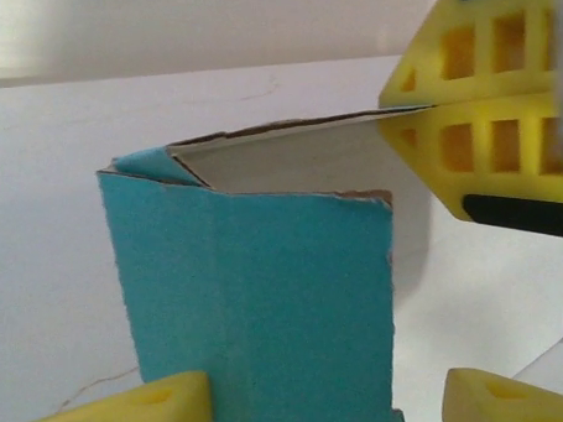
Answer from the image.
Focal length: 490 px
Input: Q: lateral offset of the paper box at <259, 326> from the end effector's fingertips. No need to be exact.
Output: 0.01 m to the left
